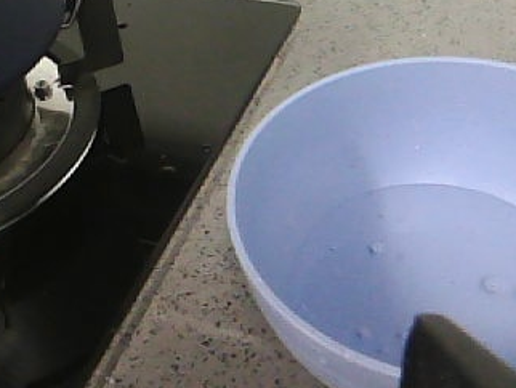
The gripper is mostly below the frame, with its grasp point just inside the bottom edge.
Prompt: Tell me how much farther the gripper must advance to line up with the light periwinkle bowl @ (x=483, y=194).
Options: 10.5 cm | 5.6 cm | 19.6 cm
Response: 19.6 cm

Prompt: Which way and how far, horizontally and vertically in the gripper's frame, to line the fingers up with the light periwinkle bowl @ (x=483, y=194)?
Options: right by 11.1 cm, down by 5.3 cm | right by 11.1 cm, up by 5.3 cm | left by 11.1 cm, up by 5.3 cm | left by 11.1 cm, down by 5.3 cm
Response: right by 11.1 cm, down by 5.3 cm

